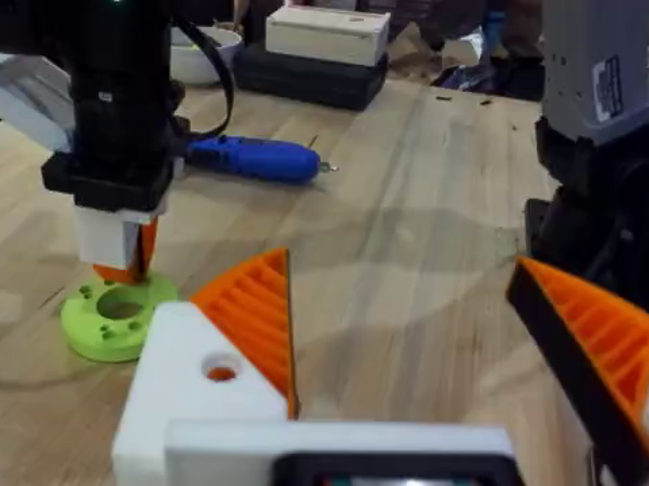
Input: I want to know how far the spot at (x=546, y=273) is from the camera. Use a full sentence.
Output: In this image, the depth of the spot at (x=546, y=273) is roughly 20.8 cm.
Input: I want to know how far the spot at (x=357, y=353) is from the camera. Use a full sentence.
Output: In this image, the depth of the spot at (x=357, y=353) is roughly 38.0 cm.
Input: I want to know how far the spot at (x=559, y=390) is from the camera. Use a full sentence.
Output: In this image, the depth of the spot at (x=559, y=390) is roughly 37.2 cm.
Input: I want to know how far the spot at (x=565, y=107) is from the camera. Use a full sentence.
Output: In this image, the depth of the spot at (x=565, y=107) is roughly 41.1 cm.
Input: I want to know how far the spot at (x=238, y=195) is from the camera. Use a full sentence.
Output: In this image, the depth of the spot at (x=238, y=195) is roughly 55.6 cm.
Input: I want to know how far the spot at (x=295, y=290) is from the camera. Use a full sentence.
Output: In this image, the depth of the spot at (x=295, y=290) is roughly 43.1 cm.
